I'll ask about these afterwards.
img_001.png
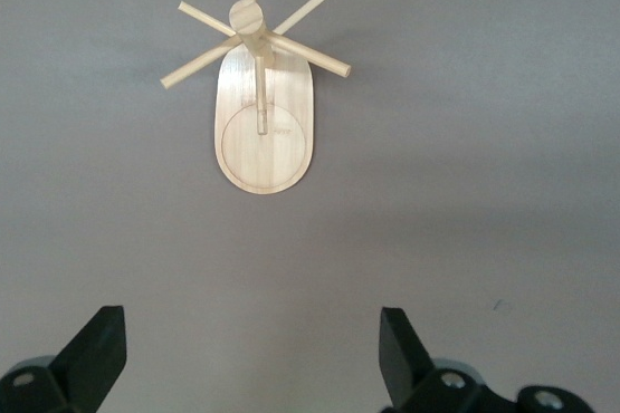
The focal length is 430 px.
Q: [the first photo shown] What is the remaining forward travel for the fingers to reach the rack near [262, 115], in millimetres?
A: Roughly 280 millimetres.
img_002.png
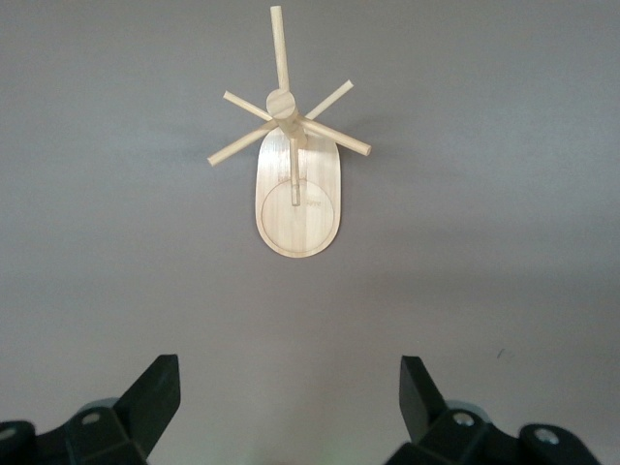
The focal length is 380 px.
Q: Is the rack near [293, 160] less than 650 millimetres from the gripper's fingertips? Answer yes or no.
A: Yes
